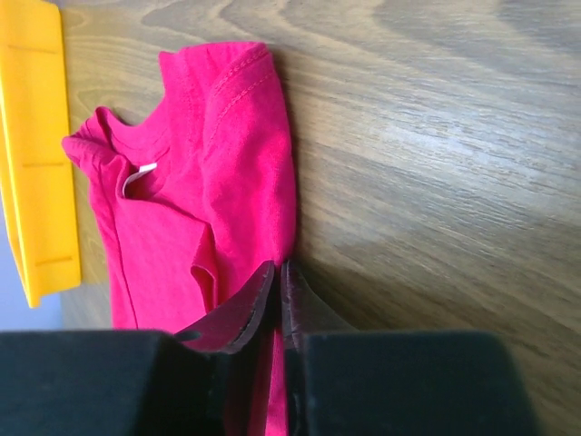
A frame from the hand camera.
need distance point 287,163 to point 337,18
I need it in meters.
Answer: 0.051 m.
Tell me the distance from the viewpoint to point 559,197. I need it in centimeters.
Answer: 7.8 cm.
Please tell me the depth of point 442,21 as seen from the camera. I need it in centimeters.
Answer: 9.2 cm.
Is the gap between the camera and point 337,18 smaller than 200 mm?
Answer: Yes.
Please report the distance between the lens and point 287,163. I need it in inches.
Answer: 5.3 in.
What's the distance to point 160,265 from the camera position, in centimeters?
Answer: 23.9 cm.
